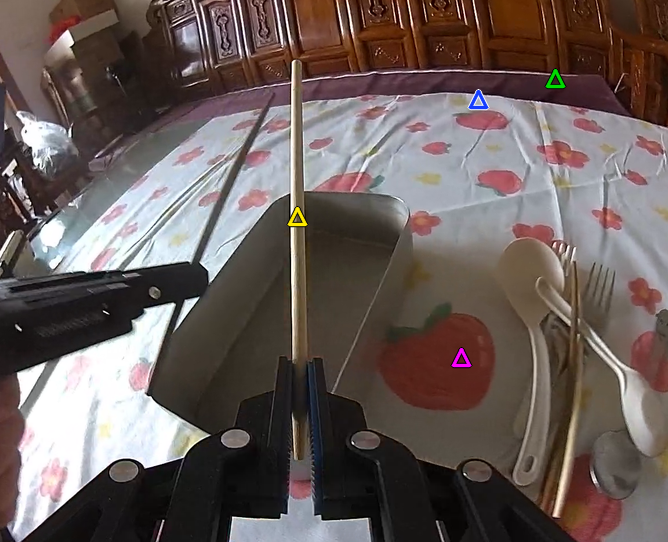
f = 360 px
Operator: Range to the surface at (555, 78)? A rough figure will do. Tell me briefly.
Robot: Roughly 0.80 m.
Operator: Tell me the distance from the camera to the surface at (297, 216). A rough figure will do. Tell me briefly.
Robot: I'd estimate 0.15 m.
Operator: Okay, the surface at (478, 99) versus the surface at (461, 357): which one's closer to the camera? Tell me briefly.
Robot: It's the surface at (461, 357).
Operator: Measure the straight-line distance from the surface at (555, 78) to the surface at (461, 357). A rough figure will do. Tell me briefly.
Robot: Estimated: 1.04 m.
